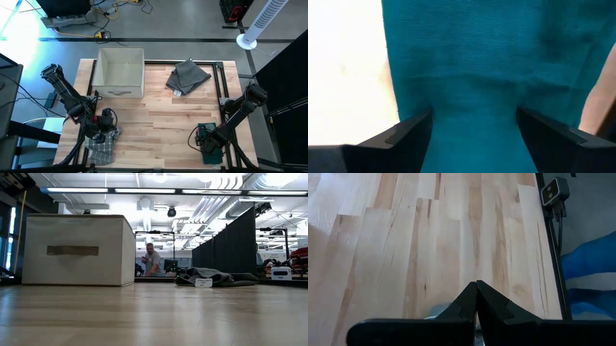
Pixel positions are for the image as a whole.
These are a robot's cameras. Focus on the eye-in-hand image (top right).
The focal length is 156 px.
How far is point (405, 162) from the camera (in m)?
0.064
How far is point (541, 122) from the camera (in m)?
0.079
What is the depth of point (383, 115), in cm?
11.0
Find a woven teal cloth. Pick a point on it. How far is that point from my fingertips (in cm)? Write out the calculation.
Where the fingertips would meet: at (476, 113), depth ≈ 10.9 cm
Woven teal cloth: at (472, 72), depth ≈ 9.6 cm
Forward = object depth - fingertip depth = 9.6 - 10.9 = -1.3 cm
Right of the fingertips ≈ -0.4 cm
Down from the fingertips ≈ -2.8 cm
Distance = sqrt(forward^2 + right^2 + down^2) = sqrt((-1.3)^2 + (-0.4)^2 + (-2.8)^2) = 3.1 cm
